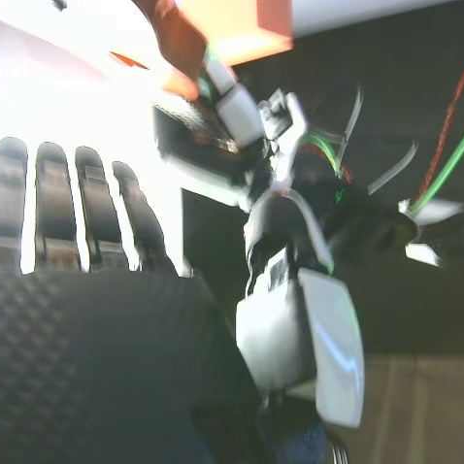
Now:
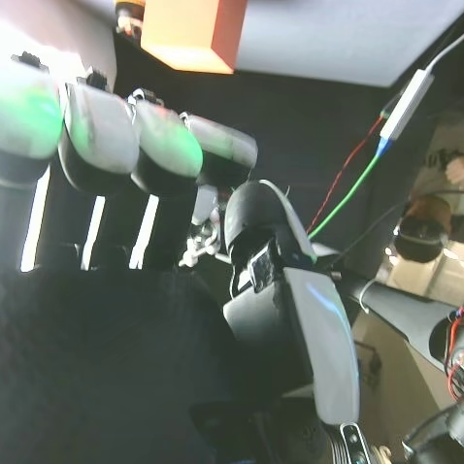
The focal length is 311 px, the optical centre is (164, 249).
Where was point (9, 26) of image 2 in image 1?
[67, 79]
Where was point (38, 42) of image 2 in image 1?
[95, 83]
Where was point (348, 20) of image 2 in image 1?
out of view
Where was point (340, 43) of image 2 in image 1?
out of view
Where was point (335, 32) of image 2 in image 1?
out of view
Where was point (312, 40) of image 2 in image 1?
out of view
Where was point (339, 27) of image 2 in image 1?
out of view
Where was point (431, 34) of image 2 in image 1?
out of view
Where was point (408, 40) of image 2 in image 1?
out of view
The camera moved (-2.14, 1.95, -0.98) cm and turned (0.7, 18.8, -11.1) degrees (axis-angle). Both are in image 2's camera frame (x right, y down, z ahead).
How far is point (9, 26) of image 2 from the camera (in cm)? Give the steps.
In image 1: (67, 79)
Lens distortion: too large to triangulate
Estimated depth ≈ 41.7 cm
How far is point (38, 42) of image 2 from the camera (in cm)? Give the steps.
In image 1: (95, 83)
Lens distortion: too large to triangulate
Estimated depth ≈ 45.5 cm
